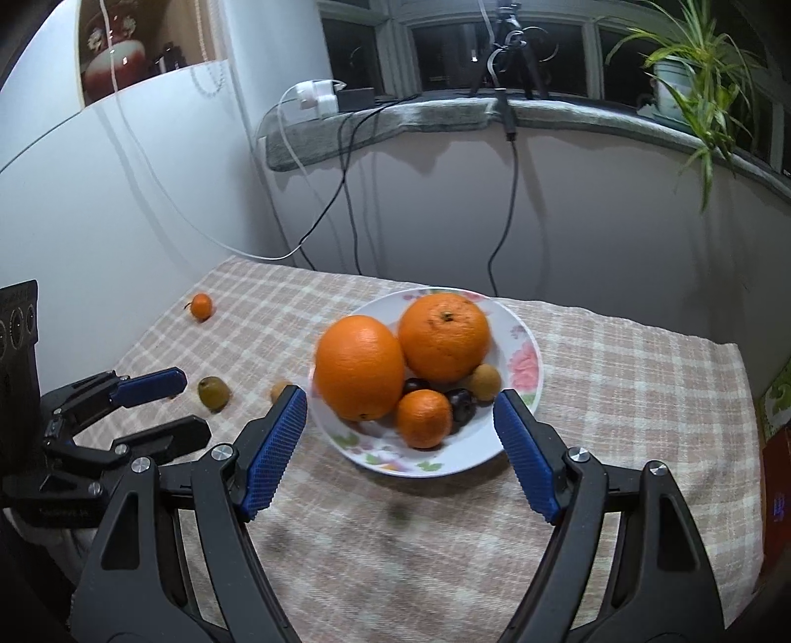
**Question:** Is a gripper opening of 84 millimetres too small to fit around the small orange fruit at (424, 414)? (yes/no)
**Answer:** no

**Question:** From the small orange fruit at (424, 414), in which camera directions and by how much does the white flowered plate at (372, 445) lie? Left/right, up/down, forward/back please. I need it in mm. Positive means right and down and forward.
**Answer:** -34, +27, +11

